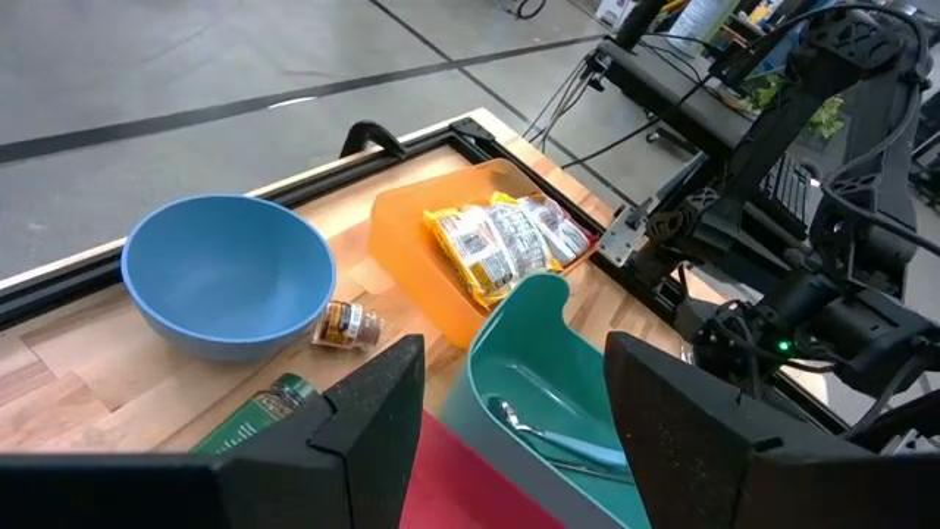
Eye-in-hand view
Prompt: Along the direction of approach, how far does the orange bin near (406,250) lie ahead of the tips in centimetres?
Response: 37.5 cm

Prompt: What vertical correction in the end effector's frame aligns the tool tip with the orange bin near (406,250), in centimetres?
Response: 9.5 cm down

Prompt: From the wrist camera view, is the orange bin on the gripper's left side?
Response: yep

